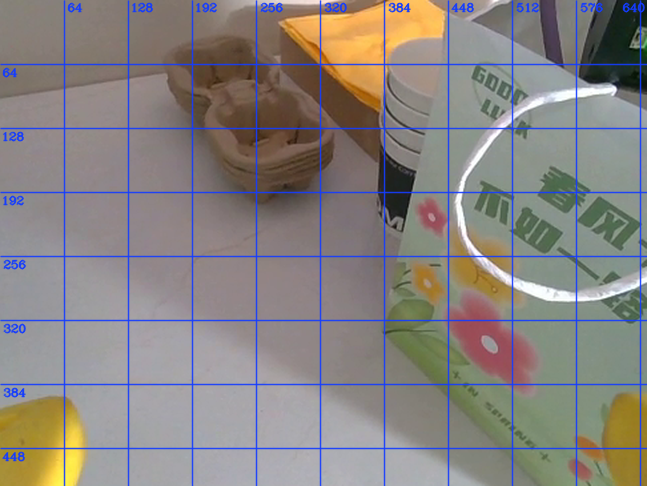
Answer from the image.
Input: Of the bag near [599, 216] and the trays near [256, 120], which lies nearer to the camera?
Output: the bag
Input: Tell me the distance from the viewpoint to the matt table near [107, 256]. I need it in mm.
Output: 447 mm
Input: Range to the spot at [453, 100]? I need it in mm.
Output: 238 mm
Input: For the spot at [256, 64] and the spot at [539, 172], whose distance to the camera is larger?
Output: the spot at [256, 64]
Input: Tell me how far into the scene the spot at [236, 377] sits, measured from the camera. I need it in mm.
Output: 383 mm
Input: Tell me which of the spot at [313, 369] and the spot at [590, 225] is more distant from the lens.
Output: the spot at [313, 369]
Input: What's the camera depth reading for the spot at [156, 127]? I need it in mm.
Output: 562 mm
